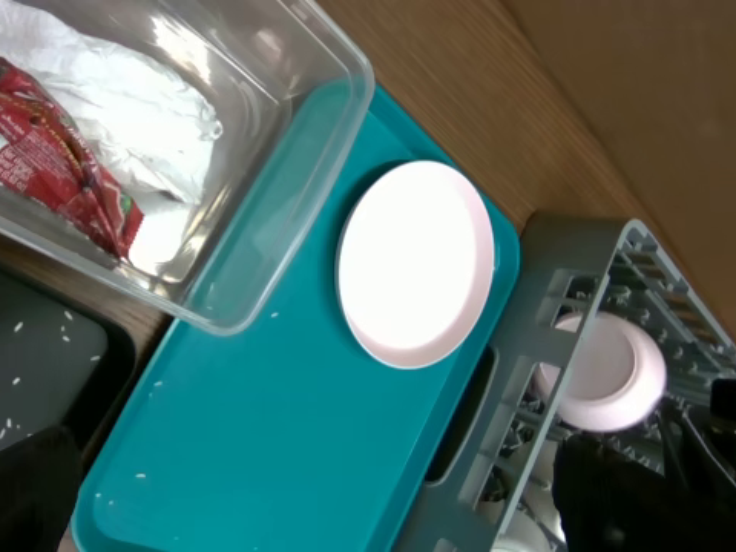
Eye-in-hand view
Input: The crinkled red printed snack wrapper located at (2, 128) sideways from the fingers: how far? Answer in a sentence.
Output: I'd say 15.7 centimetres to the left.
Input: What's the camera's distance to the crinkled red printed snack wrapper located at (2, 128)? Answer in a sentence.
Output: Its depth is about 24.5 centimetres.
Input: In the robot's wrist image, does the tool tip move up or down to aim at the crinkled red printed snack wrapper located at (2, 128)? Tell me briefly.
Output: Needs to go up.
